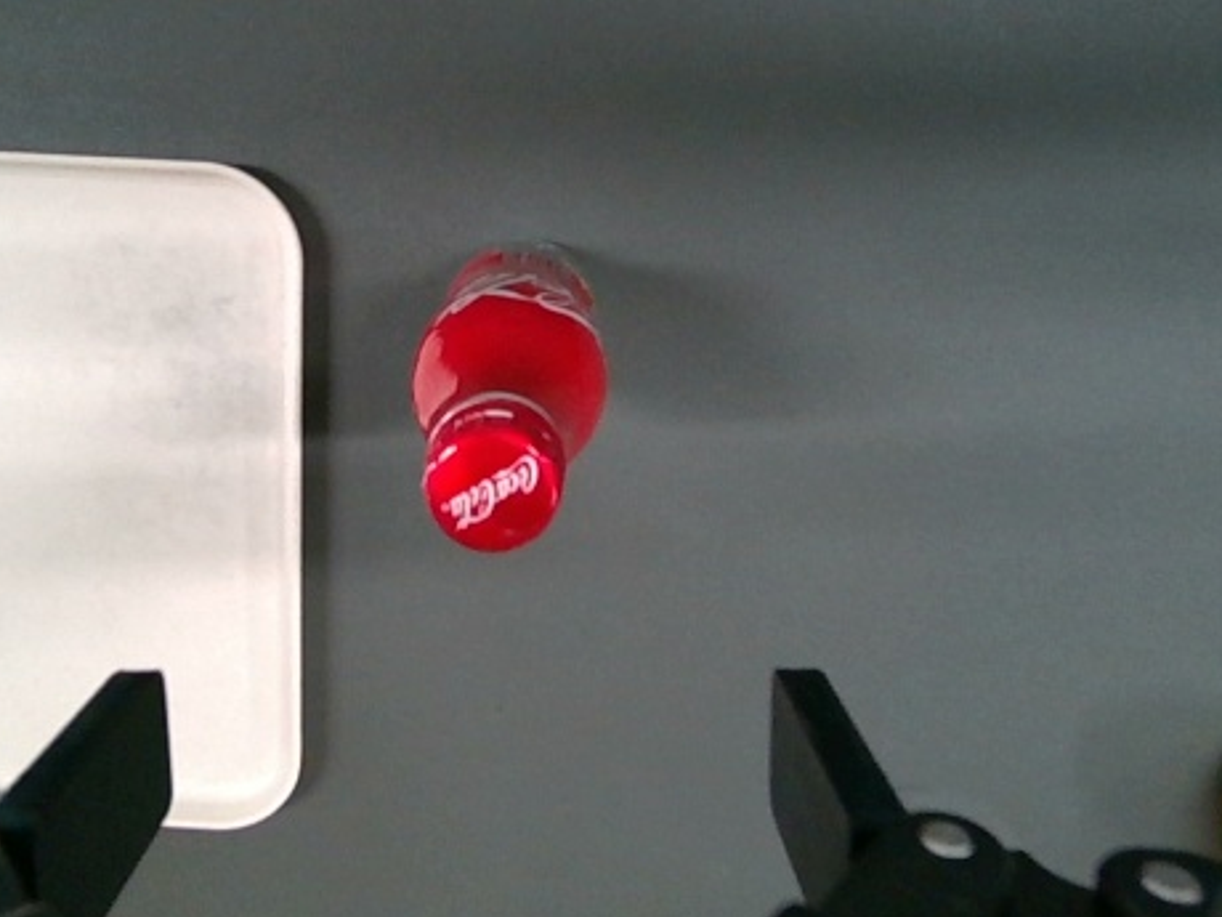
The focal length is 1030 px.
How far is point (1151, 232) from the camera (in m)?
0.361
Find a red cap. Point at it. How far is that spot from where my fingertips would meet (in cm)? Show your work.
Where the fingertips would meet: pixel (458, 691), depth: about 15.5 cm
Red cap: pixel (495, 455), depth: about 19.5 cm
Ahead = object depth - fingertip depth = 19.5 - 15.5 = 4.0 cm
Right of the fingertips: about 0.5 cm
Down from the fingertips: about -3.1 cm
Straight-line distance = sqrt(ahead^2 + right^2 + down^2) = sqrt(4.0^2 + 0.5^2 + (-3.1)^2) = 5.1 cm
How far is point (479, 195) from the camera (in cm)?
35.9
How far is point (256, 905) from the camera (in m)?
0.420
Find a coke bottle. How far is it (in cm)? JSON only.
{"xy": [506, 357], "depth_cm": 22.9}
